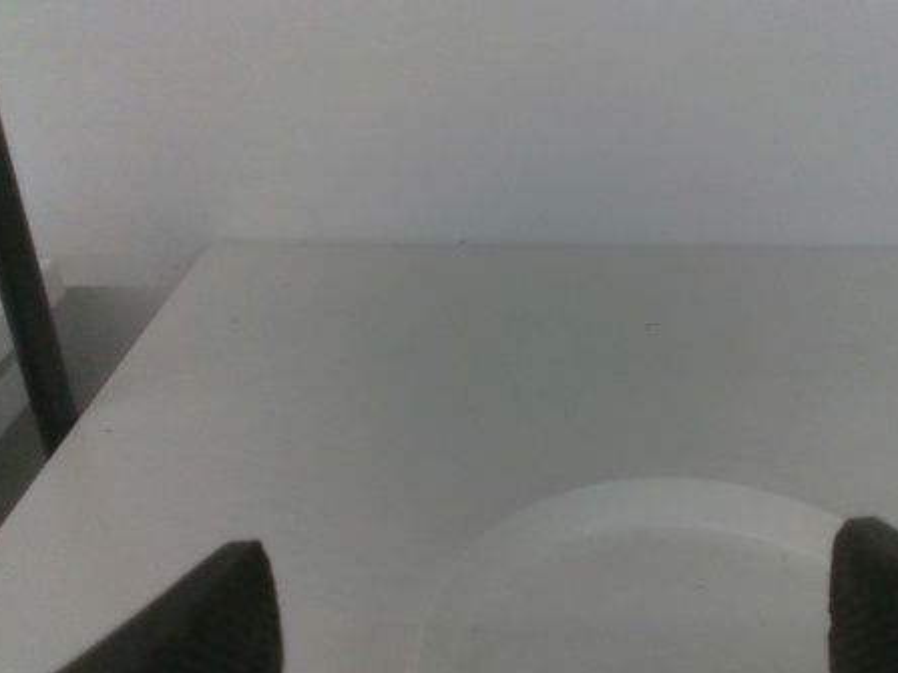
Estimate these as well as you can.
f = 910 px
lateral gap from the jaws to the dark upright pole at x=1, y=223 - left 23.1 centimetres
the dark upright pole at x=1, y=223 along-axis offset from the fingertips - 29.0 centimetres
